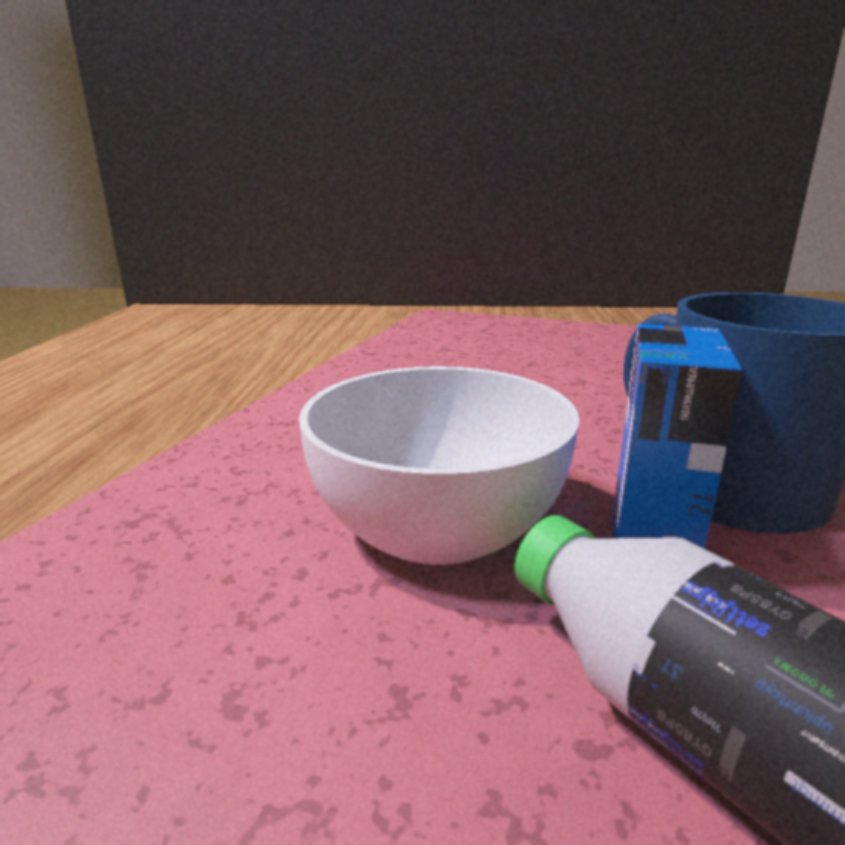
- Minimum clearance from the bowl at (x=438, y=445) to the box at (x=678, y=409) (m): 0.021
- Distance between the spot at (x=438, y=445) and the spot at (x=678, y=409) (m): 0.145
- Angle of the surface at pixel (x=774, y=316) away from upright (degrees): 0
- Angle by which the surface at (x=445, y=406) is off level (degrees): 78
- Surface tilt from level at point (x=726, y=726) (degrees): 72
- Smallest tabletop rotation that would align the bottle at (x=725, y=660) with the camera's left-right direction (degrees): 54
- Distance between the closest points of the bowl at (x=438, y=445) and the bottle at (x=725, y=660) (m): 0.015
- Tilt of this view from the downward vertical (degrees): 67
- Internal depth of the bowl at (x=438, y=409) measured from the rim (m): 0.058
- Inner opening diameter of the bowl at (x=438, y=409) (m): 0.120
